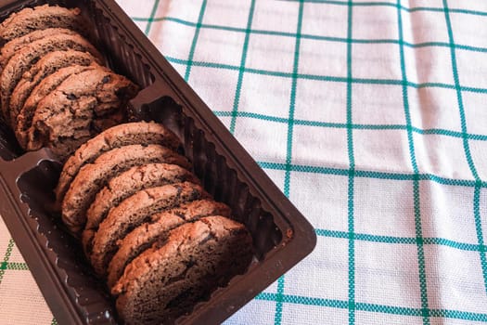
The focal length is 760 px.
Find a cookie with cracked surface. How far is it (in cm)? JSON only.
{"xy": [106, 174], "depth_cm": 33.9}
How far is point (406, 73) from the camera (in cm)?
46.0
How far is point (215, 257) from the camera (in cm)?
33.2
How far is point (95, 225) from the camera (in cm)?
33.8
